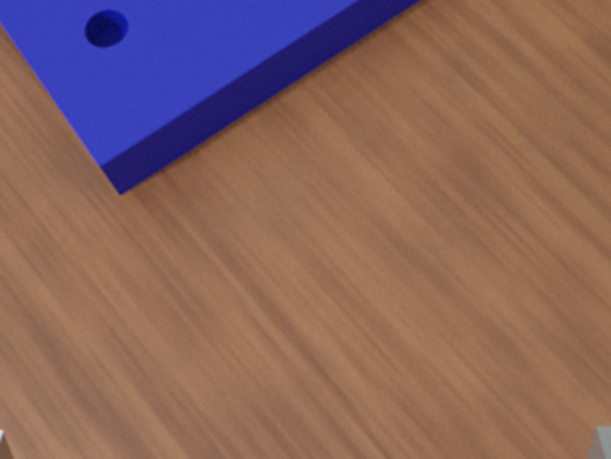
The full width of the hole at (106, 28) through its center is 0.7 inches.
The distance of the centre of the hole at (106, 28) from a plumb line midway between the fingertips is 7.9 inches.
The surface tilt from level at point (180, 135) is 90°.
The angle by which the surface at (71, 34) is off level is 0°.
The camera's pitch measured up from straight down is 23°.
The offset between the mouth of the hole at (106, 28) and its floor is 0.4 inches.
